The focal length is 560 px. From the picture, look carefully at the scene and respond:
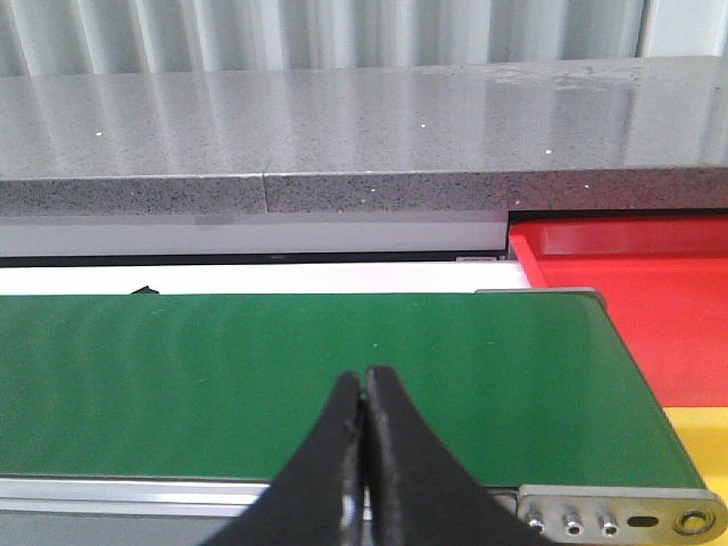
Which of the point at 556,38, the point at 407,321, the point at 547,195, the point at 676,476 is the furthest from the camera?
the point at 556,38

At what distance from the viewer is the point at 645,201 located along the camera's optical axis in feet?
1.611

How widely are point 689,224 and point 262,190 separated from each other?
1.270 ft

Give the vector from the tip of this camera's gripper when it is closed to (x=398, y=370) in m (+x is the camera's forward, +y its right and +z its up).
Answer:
(0.175, 0.017, -0.026)

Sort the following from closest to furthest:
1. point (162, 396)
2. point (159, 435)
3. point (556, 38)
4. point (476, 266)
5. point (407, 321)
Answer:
point (159, 435) < point (162, 396) < point (407, 321) < point (476, 266) < point (556, 38)

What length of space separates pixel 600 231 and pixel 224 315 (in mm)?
352

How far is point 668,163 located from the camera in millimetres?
484

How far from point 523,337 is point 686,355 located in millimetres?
171

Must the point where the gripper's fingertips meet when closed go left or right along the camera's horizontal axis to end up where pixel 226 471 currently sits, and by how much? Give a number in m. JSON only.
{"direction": "left", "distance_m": 0.060}

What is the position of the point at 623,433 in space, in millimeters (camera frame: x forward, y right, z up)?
(248, 116, -77)

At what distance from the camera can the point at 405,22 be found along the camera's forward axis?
0.921m

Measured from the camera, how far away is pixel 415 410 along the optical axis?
94mm

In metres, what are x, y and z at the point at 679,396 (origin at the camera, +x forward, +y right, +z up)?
(0.369, 0.208, -0.089)

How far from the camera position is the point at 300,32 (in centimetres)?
93.7

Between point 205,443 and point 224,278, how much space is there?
299mm

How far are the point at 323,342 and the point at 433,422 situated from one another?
0.084 m

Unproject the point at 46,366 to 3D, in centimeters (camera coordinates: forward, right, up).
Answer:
(30.9, -17.2, -5.9)

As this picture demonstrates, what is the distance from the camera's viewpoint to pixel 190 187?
1.701ft

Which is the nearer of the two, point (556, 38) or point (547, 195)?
point (547, 195)

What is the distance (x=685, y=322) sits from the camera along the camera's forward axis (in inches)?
17.34

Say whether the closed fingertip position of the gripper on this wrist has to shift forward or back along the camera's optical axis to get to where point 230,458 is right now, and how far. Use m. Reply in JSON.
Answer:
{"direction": "forward", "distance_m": 0.128}

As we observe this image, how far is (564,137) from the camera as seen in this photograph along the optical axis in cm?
56.7

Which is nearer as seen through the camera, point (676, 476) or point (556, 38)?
point (676, 476)

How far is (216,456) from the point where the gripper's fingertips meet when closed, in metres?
0.156

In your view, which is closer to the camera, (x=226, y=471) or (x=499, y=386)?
(x=226, y=471)

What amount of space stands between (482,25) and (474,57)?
0.164ft

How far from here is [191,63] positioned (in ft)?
3.189
